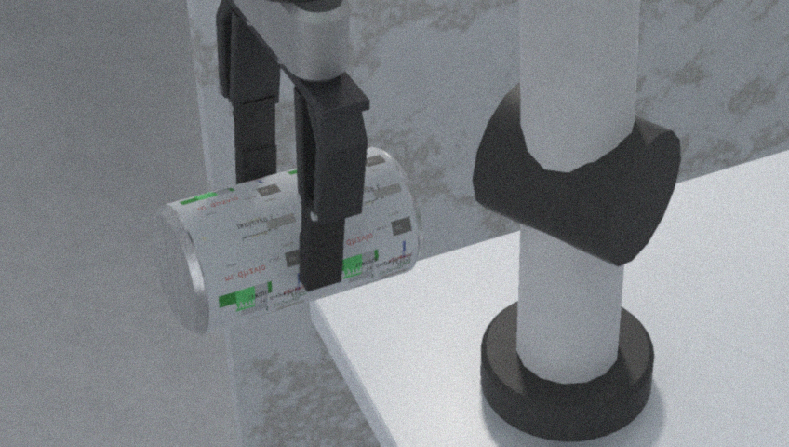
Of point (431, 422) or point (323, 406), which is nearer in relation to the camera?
point (431, 422)

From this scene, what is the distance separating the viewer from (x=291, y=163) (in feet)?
5.352

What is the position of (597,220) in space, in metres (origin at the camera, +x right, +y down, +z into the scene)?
(0.125, -0.002, 1.174)

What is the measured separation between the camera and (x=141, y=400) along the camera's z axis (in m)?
2.521

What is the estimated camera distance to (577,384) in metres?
1.306

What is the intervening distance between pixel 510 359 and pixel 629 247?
0.502 ft

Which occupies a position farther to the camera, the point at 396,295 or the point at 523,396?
the point at 396,295

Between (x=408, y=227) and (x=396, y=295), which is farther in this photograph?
(x=396, y=295)

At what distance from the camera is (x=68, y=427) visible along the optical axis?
2.488 m

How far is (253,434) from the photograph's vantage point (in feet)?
5.990

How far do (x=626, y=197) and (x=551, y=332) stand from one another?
0.464ft

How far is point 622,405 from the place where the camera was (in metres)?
1.300

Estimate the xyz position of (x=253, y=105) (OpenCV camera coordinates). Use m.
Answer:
(-0.069, -0.058, 0.935)

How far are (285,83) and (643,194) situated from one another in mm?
460

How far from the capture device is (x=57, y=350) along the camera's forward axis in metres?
2.595

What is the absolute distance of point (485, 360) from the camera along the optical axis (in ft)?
4.356

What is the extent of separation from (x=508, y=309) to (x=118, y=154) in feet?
5.361
